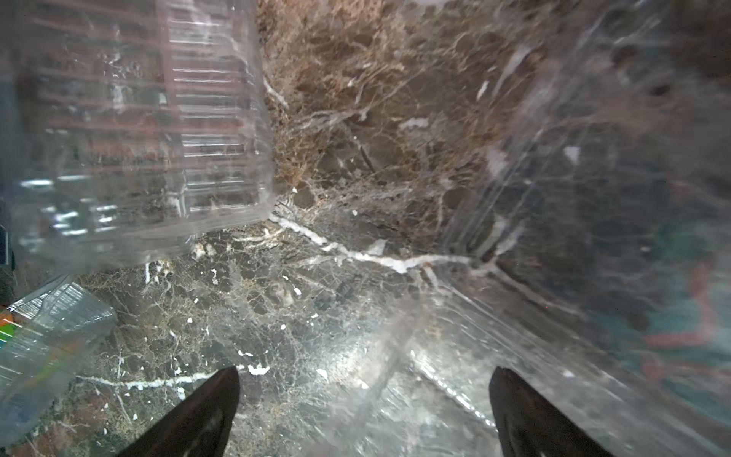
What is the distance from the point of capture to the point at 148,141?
8.93 inches

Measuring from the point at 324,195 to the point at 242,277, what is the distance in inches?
3.62

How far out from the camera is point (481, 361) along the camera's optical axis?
0.138 meters

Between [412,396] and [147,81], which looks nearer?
[412,396]

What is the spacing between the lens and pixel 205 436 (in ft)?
0.256

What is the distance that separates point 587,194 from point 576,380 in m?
0.082

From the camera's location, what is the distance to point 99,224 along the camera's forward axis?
26.6 cm

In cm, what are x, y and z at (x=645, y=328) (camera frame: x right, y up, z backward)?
(12.4, -3.8, -11.2)

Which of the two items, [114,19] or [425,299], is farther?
[114,19]

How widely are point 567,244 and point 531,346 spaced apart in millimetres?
50

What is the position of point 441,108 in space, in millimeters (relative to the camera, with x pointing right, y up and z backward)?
(43, 63, -136)

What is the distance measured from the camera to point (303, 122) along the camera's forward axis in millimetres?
168

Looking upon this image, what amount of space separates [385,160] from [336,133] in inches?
1.45

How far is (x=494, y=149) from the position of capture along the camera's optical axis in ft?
0.421

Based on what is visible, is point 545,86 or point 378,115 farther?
point 378,115

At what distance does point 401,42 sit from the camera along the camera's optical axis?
14.1cm

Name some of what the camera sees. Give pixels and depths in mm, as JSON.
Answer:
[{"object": "closed container", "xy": [138, 119], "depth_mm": 230}]

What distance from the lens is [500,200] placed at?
12.9 cm
